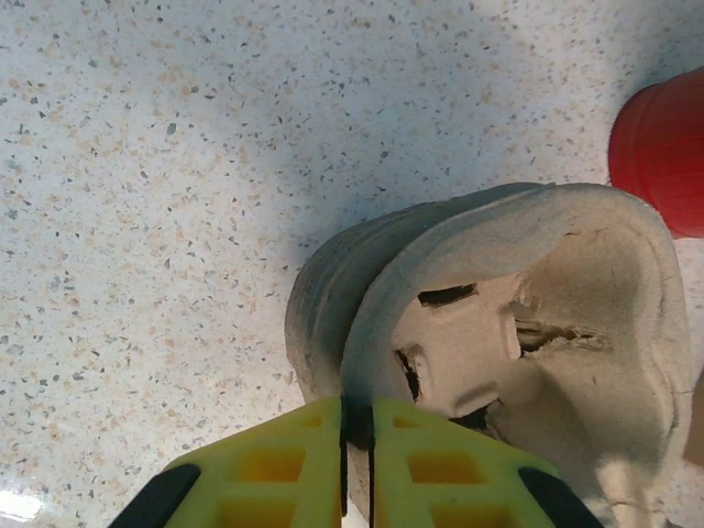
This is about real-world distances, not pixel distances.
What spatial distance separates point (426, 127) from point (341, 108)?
43mm

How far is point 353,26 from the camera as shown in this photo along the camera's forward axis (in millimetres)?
200

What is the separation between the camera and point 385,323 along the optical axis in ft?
0.31

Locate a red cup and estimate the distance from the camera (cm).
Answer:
(666,149), 20.8 cm

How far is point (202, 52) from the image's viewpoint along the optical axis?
0.602 ft

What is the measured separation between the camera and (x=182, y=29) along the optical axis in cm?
18.1

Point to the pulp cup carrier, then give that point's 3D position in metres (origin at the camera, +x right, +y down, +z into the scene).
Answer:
[572, 307], at (0.070, 0.014, 0.136)

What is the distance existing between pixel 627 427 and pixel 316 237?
0.14 meters

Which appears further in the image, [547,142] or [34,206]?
[547,142]

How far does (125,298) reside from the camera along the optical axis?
17.8 centimetres

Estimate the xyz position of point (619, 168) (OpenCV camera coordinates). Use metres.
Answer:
(0.147, -0.052, 0.233)

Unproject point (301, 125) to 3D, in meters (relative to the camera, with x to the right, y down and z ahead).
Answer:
(-0.023, -0.063, 0.195)

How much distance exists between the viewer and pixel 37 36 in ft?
0.55

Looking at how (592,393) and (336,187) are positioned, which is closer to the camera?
(592,393)

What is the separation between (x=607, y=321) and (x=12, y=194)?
218mm

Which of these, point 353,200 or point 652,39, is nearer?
point 353,200

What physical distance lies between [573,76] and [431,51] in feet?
0.28

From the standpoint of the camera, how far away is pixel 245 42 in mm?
188

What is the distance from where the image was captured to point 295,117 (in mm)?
194
